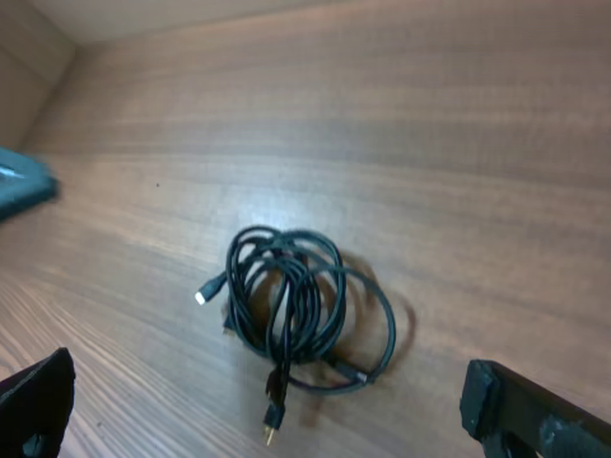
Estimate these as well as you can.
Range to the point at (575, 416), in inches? Around 2.8 inches.
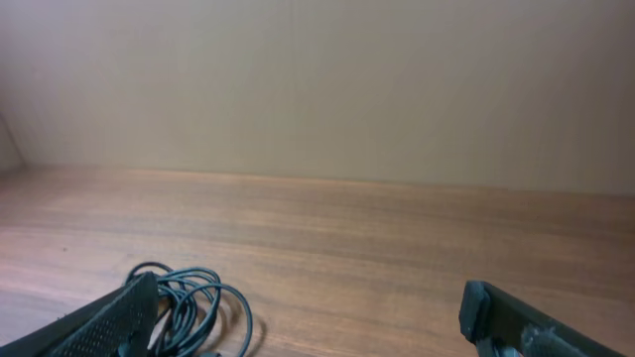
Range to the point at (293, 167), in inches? Around 26.8 inches.
